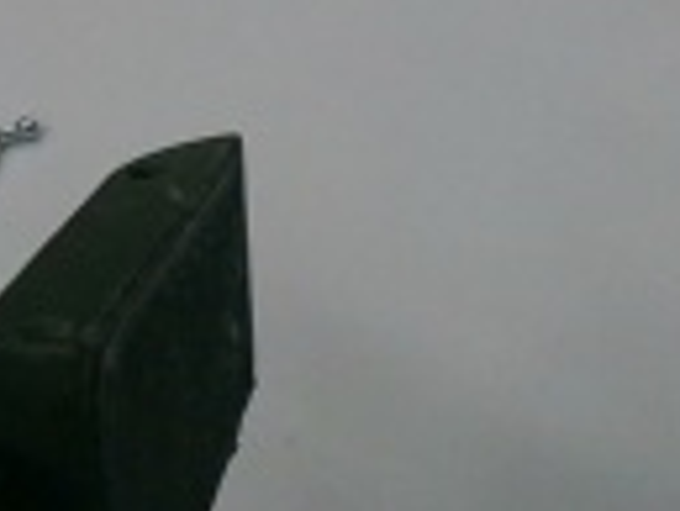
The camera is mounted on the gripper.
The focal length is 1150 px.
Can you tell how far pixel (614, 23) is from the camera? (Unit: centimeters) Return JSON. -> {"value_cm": 21}
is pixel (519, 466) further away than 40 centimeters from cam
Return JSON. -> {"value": false}
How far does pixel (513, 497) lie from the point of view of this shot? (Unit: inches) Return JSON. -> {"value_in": 6}
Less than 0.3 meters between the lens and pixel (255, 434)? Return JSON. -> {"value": true}
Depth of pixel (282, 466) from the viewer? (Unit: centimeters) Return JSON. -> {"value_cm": 16}
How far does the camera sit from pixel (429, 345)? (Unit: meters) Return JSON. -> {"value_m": 0.17}
